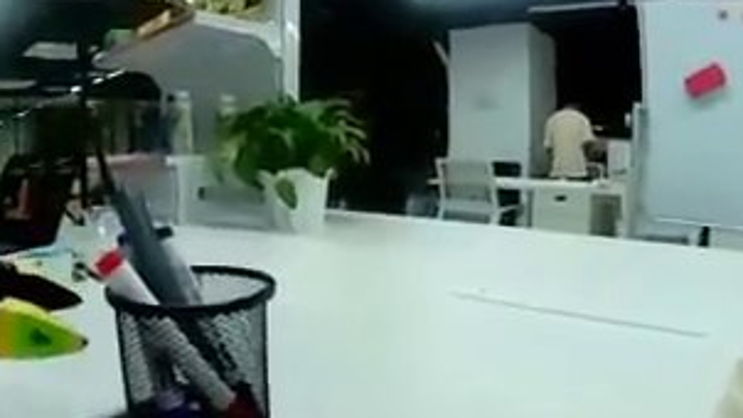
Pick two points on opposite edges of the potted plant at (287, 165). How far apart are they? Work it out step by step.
Actual span ~ 27.1 cm
Edges: (227, 165), (345, 165)
Span in the image = 345 - 227 = 118 px
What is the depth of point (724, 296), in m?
0.532
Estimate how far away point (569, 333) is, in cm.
45.4
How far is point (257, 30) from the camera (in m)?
1.367
